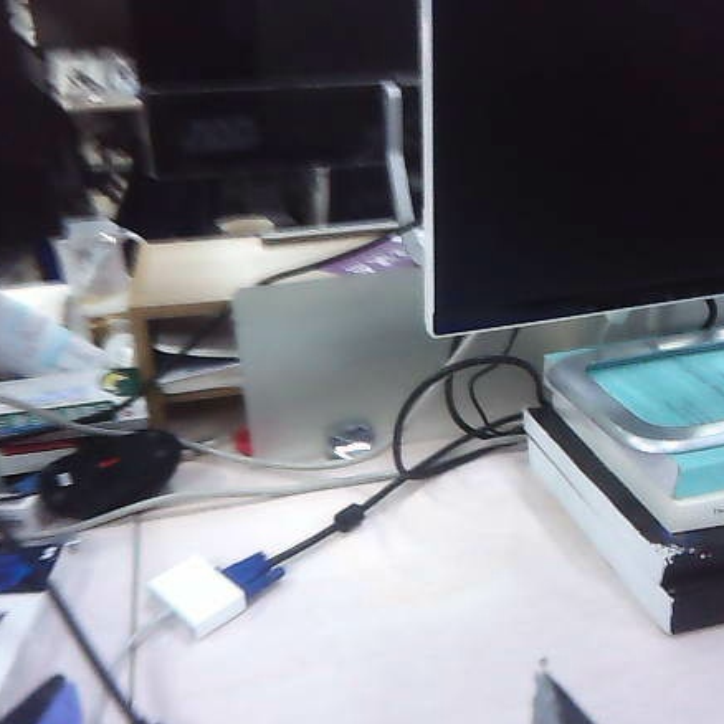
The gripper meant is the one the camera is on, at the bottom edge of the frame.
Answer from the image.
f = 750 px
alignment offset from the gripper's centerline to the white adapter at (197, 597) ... 108 millimeters to the left, 271 millimeters down.
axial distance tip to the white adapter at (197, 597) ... 300 millimeters.
